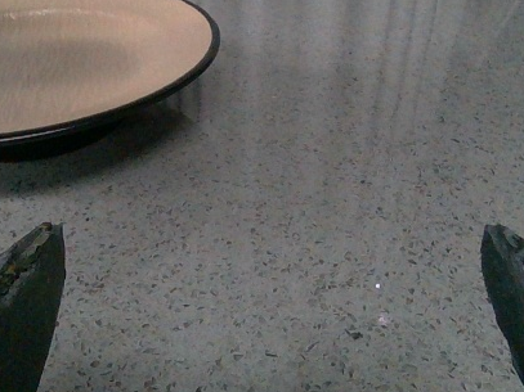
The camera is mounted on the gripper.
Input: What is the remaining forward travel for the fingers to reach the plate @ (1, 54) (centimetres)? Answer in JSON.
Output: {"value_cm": 24.7}
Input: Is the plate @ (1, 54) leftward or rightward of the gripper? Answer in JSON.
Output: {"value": "left"}
